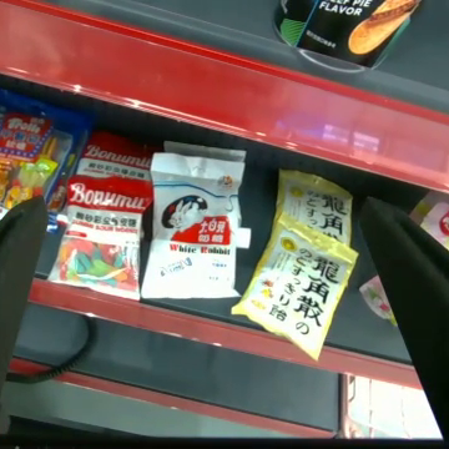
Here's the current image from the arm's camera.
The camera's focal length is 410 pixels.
> Would cropping away the right half of the photo leave the dark can at column 344, row 30 in it? Format: JSON
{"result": "no"}
> Pulling a string tight with the white packet at column 190, row 272 as the anchor and the yellow packet at column 298, row 284 as the far end, which way does it stretch in the image, left or right? Format: JSON
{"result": "right"}
> If the white packet at column 190, row 272 is ranked as more distant from the camera than the dark can at column 344, row 30, is that ranking wrong or correct? Format: JSON
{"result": "correct"}
> Would a camera move just long enough to touch the dark can at column 344, row 30 be too short to touch the yellow packet at column 298, row 284? Format: JSON
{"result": "yes"}
> If the picture were reflected across its vertical centre line, is the yellow packet at column 298, row 284 then to the left or right of the white packet at column 190, row 272? Format: JSON
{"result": "left"}
